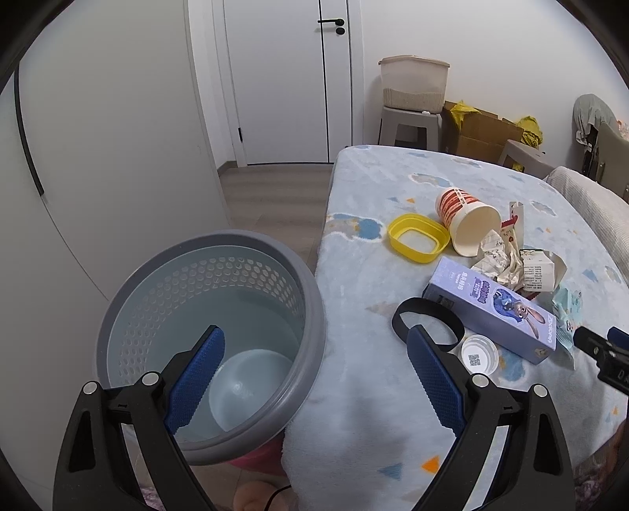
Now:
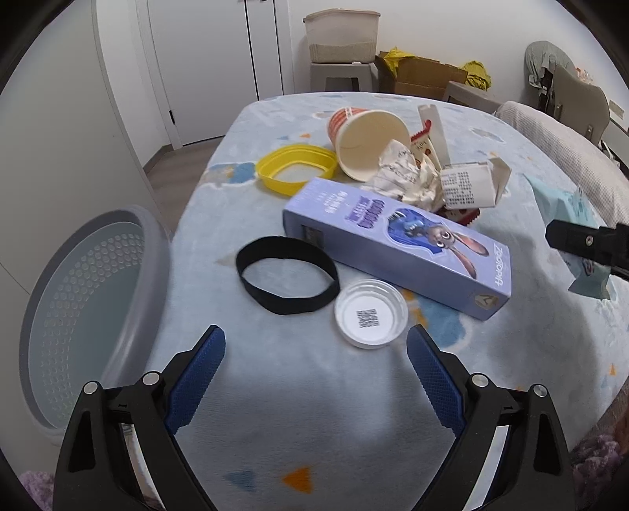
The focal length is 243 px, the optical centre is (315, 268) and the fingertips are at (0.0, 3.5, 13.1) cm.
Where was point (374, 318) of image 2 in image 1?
[478, 360]
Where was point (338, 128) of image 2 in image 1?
[454, 212]
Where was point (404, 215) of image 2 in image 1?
[501, 294]
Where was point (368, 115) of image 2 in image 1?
[479, 209]
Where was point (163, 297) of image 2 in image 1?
[324, 333]
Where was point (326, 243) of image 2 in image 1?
[454, 308]
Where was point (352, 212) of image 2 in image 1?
[473, 290]
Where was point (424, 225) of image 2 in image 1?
[512, 302]
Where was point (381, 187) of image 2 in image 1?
[486, 269]
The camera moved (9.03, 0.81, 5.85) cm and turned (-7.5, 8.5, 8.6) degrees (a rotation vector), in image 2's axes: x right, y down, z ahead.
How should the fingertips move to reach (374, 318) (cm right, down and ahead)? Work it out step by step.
Same point in image 1: (478, 360)
Lens distortion: too large to triangulate
Estimated depth ≈ 13.6 cm
Right of the camera = (x - centre x) × depth / focal length = (374 - 315) × 13.6 / 243 = 3.3 cm
Down from the camera = (y - centre y) × depth / focal length = (318 - 268) × 13.6 / 243 = 2.8 cm
From the fingertips = (right, down, depth) - fingertips = (3.3, 2.8, 13.6) - (0.0, 3.5, 13.1) = (3.3, -0.7, 0.5) cm
Would the fingertips close on that exact spot? maybe
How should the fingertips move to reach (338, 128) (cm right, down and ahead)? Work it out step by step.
Same point in image 1: (454, 212)
Lens distortion: too large to triangulate
Estimated depth ≈ 19.3 cm
Right of the camera ≈ 2.1 cm
Down from the camera ≈ -12.6 cm
From the fingertips = (right, down, depth) - fingertips = (2.1, -12.6, 19.3) - (0.0, 3.5, 13.1) = (2.1, -16.1, 6.2) cm
Would the fingertips close on that exact spot? no
